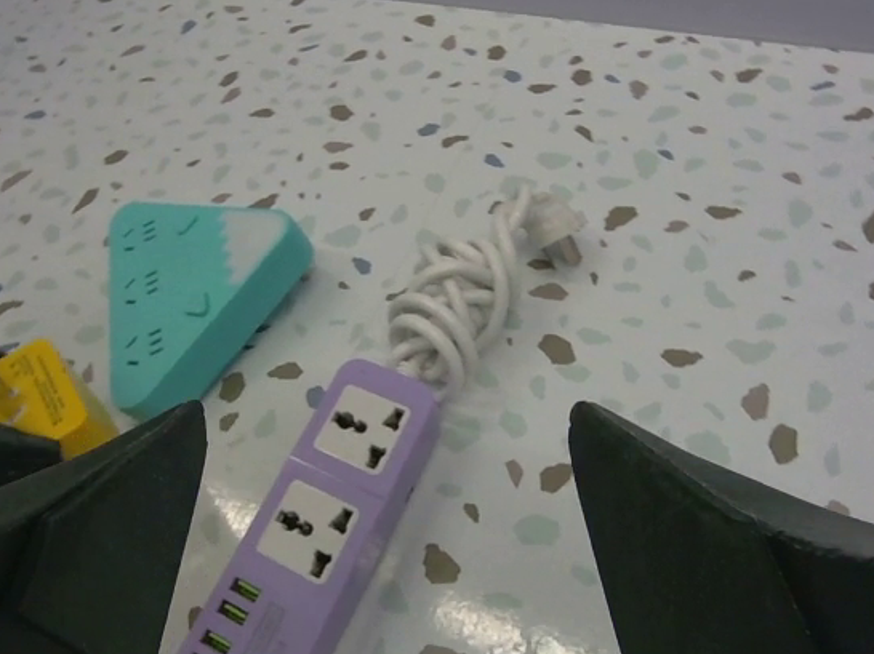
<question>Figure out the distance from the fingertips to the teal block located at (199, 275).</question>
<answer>around 0.223 m</answer>
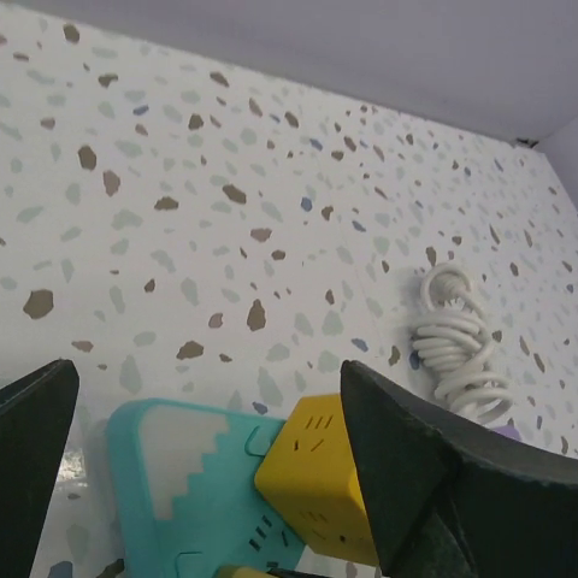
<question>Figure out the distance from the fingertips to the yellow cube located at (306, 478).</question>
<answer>around 0.092 m</answer>
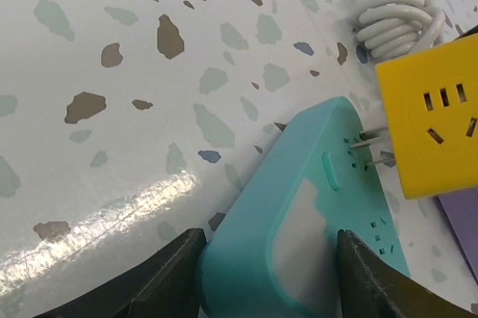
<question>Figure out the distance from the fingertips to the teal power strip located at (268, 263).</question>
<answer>around 0.034 m</answer>
